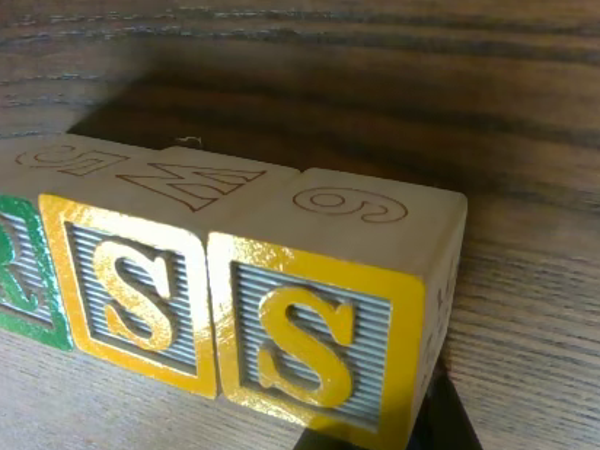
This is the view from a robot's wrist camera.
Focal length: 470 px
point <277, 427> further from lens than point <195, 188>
Yes
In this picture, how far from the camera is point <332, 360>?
Roughly 6.3 cm.
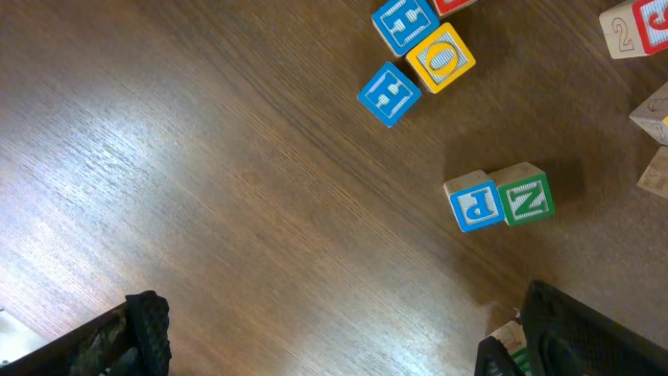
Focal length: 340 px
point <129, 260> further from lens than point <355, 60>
Yes
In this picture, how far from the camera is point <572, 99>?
Roughly 22.5 cm.
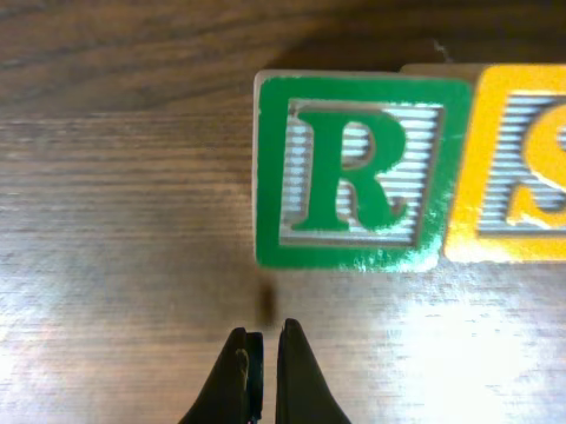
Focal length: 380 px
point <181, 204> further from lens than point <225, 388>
Yes
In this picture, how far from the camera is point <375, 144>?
Roughly 5.7 cm.
